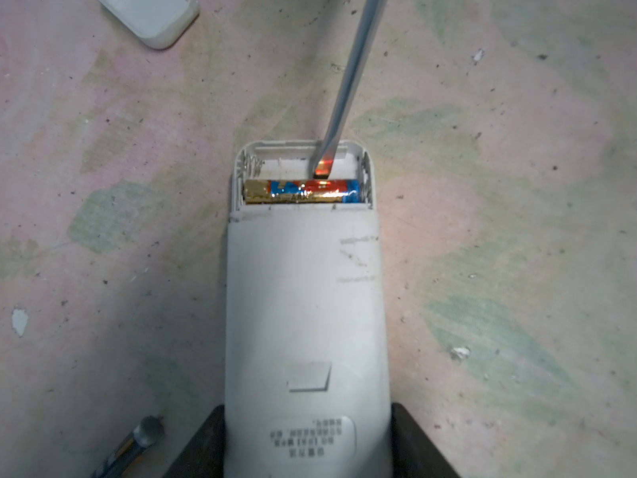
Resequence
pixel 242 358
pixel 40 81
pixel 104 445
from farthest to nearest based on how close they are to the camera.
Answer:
pixel 40 81 > pixel 104 445 > pixel 242 358

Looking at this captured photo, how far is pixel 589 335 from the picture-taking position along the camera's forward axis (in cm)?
9.3

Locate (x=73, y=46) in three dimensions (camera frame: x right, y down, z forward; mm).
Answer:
(-134, -98, 149)

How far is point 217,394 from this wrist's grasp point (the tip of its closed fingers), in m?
0.04

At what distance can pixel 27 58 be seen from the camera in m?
0.15

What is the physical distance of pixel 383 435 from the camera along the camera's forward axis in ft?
0.26

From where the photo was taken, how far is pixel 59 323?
0.12 meters

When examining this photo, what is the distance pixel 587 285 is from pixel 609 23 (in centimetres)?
9.5

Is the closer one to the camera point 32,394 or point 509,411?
point 509,411

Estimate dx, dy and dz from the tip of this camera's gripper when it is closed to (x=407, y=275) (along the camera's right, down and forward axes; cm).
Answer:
(3.9, -4.5, 1.4)

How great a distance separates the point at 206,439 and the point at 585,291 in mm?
132

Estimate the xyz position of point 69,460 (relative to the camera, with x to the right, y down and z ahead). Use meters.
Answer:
(-0.109, 0.090, 0.105)

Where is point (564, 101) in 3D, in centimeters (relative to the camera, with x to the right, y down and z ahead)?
(9.3, -4.8, 11.1)

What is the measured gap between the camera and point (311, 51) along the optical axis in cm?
12.9

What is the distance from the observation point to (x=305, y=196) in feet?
0.33

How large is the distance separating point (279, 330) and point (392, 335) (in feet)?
0.14

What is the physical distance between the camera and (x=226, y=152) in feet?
0.41

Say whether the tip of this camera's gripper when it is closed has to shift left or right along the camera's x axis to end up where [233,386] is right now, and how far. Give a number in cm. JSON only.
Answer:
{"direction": "left", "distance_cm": 2.2}

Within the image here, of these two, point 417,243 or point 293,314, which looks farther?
point 417,243

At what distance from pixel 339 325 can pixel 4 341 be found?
164mm

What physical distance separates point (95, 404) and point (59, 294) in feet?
0.17

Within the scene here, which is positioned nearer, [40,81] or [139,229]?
[139,229]

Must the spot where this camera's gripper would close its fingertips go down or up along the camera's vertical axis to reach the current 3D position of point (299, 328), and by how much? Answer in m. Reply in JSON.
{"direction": "up", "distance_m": 0.031}

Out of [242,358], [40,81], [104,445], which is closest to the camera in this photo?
[242,358]

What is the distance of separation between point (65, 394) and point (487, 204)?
0.19m

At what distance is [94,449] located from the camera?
0.10 metres

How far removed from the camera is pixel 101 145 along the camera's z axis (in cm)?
13.4
